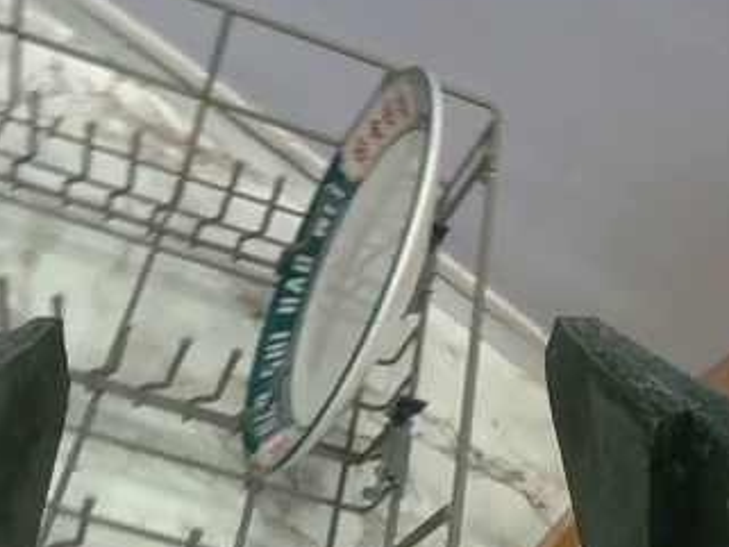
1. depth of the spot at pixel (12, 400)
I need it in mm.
122
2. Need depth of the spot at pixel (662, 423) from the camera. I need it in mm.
100
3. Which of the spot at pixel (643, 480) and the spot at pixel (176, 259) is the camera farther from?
spot at pixel (176, 259)
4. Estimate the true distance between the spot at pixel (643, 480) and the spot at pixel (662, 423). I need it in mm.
10
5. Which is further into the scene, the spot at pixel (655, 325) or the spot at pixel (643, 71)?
spot at pixel (655, 325)
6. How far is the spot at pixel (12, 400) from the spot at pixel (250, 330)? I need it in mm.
418
